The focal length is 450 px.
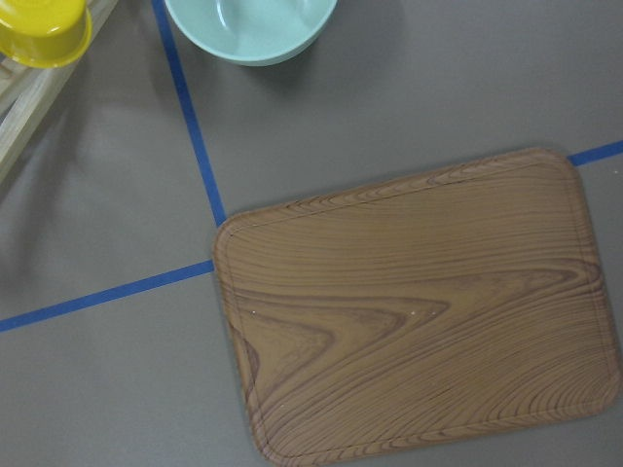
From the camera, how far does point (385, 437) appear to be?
0.37m

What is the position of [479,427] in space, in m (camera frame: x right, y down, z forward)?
(0.134, 0.153, 0.362)

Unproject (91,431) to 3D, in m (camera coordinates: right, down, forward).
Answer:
(-0.193, 0.171, 0.395)

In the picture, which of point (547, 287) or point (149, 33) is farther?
point (149, 33)

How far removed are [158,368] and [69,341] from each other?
83 mm

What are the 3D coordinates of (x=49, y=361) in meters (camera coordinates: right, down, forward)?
(-0.232, 0.111, 0.399)

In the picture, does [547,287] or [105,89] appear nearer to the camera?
[547,287]

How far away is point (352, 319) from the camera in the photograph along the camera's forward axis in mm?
369

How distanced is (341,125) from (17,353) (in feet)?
1.14

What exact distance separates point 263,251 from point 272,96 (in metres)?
0.13

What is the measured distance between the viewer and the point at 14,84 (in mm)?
349

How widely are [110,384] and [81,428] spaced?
0.05 meters

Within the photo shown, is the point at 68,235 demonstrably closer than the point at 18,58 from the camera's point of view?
No

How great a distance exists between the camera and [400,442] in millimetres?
367

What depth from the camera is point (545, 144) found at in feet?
1.20

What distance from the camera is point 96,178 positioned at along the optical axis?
39.6cm

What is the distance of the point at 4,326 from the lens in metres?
0.40

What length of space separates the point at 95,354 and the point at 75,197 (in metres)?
0.14

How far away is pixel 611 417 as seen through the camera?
1.181 feet

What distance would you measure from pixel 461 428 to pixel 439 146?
22.9cm

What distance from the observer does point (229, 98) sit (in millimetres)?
388
